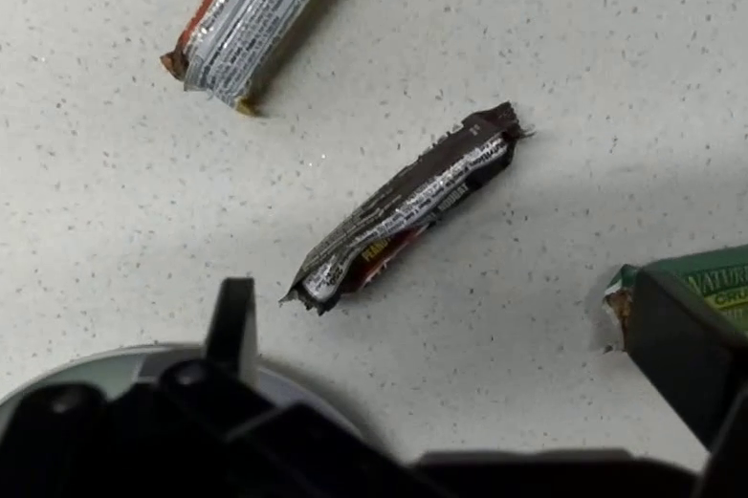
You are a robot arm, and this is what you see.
What does the dark-wrapped bar seen at column 407, row 208 measure across? Tell me briefly.
Around 1.1 in across.

What size is the dark-wrapped bar seen at column 407, row 208 along its longest edge? Tell me briefly.
Roughly 5.3 in at its longest.

